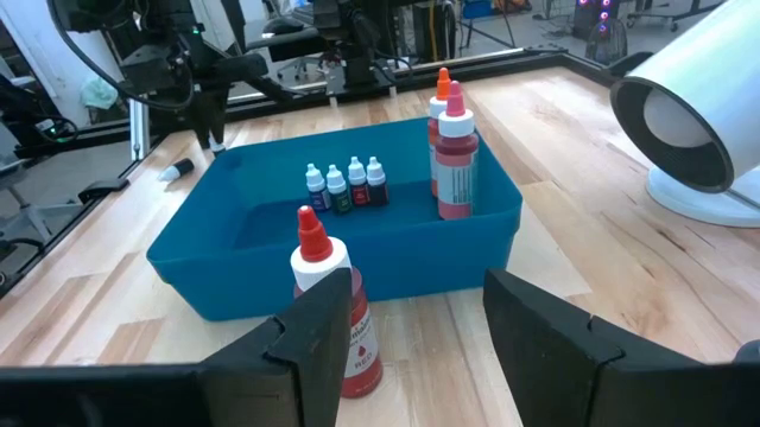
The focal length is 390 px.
(1) Give the two-axis move, ignoring depth, that centers the gripper on the red bottle located at column 457, row 140.
A: left 50 millimeters / up 5 millimeters
B: right 50 millimeters / up 5 millimeters
Solution: B
(2) How far left/right must the TCP travel to sit in line with the blue bin located at column 252, row 201?
A: left 148 millimeters
B: right 148 millimeters
Solution: A
(3) Does the white cap located at column 375, row 176 lie on the left-hand or right-hand side of the gripper?
A: left
B: right
Solution: A
(4) How much farther forward along the approach axis is the blue bin located at column 252, row 201 than the fingertips?
A: 660 millimeters
B: 303 millimeters
Solution: B
